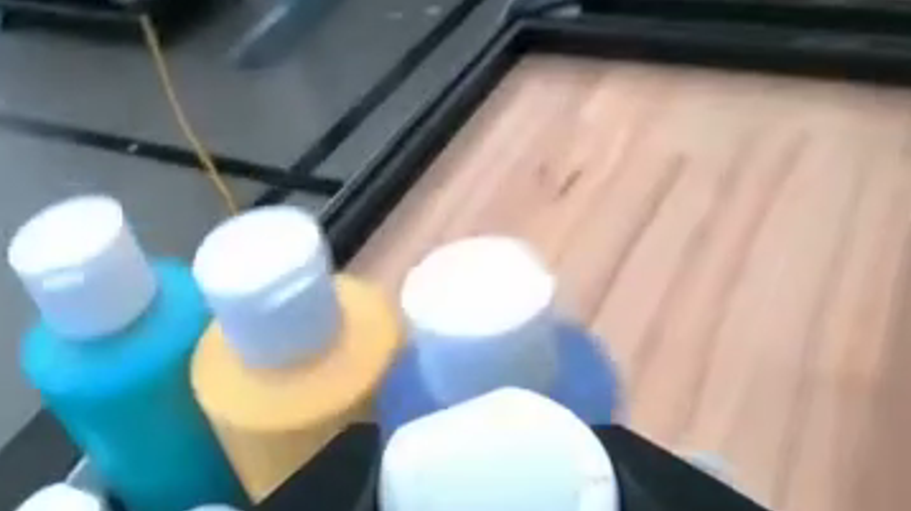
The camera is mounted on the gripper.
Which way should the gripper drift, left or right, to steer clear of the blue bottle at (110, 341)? right
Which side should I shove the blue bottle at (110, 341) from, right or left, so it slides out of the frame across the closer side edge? right
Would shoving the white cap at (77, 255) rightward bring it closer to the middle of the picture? yes
